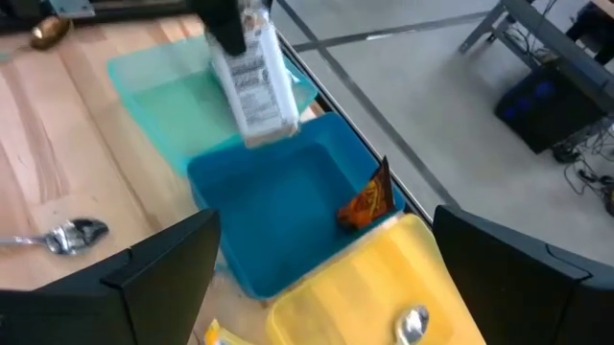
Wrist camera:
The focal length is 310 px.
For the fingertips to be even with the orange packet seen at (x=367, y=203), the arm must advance 28.1 centimeters.
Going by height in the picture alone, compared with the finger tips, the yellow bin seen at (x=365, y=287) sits lower.
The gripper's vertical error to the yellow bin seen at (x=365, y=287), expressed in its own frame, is 25.2 centimeters down.
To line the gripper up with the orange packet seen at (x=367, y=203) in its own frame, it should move 7.2 centimeters right and 13.2 centimeters down.
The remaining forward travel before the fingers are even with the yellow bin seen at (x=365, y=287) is 25.7 centimeters.
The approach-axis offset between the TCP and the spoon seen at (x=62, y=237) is 18.9 centimeters.
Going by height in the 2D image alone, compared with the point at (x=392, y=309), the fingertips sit higher.
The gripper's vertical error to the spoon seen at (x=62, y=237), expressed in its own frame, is 12.7 centimeters down.
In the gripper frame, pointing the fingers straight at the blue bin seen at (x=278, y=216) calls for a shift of 5.0 centimeters left and 16.2 centimeters down.
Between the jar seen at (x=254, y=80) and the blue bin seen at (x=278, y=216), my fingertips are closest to the jar.
